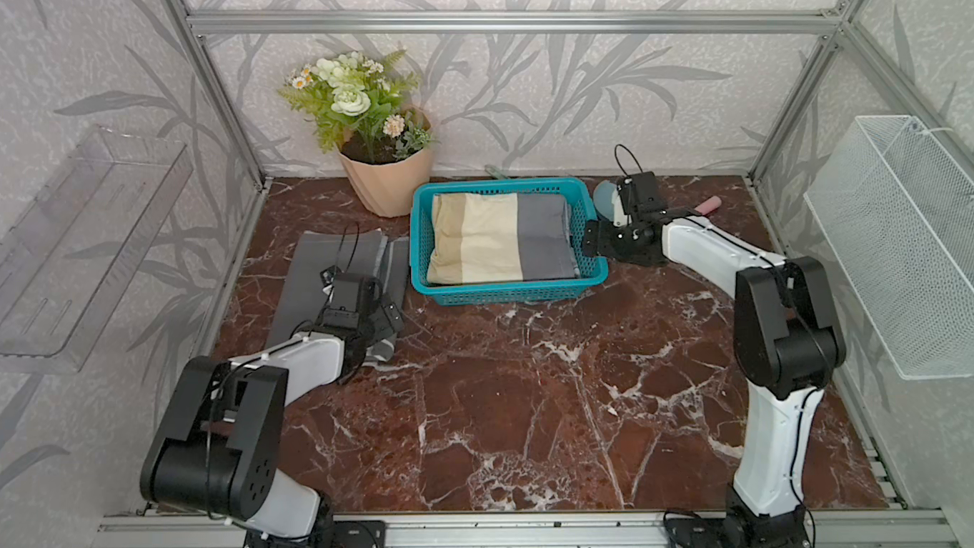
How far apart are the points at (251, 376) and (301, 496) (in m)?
0.231
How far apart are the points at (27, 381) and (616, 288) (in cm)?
92.2
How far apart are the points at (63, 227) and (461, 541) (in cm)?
71.0
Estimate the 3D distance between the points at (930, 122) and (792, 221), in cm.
41.3
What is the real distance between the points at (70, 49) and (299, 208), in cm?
52.0
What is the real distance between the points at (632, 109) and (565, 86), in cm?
16.5
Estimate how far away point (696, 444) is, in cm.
84.9
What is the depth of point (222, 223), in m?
1.137
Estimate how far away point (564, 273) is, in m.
0.975
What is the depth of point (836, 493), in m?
0.802
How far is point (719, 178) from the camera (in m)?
1.245
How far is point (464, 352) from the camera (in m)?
0.956
